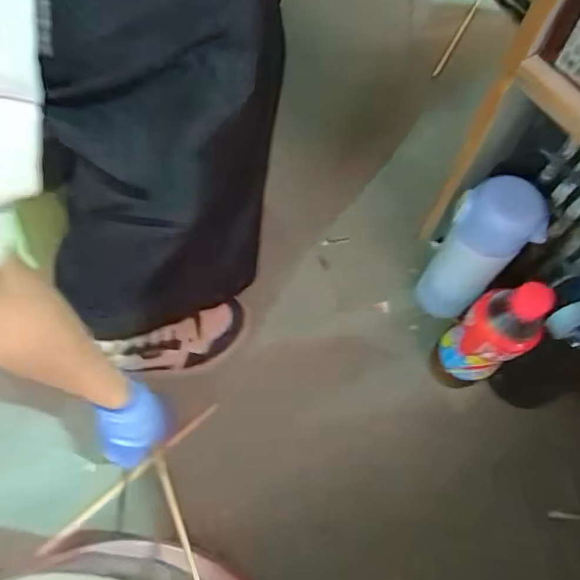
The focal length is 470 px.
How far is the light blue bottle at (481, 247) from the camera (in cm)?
53.6
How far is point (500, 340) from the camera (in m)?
0.445
